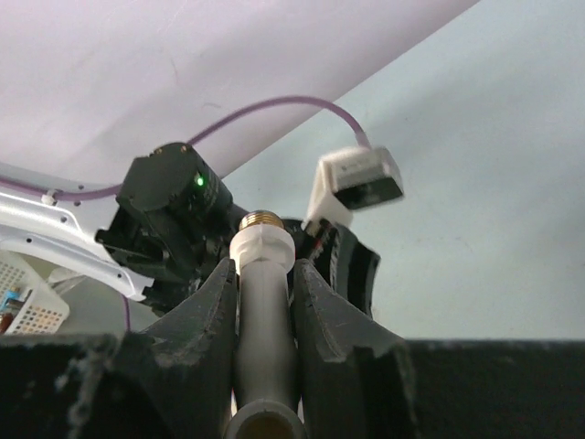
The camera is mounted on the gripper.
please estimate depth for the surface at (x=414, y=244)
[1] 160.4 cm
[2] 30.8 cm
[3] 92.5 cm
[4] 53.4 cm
4
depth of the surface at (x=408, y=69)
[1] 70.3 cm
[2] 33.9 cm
1
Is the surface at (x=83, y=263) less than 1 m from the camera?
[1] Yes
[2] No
1
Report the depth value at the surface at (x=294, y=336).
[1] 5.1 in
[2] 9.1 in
1
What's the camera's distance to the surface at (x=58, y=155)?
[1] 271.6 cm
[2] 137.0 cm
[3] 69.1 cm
3
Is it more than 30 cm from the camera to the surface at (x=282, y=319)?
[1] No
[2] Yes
1
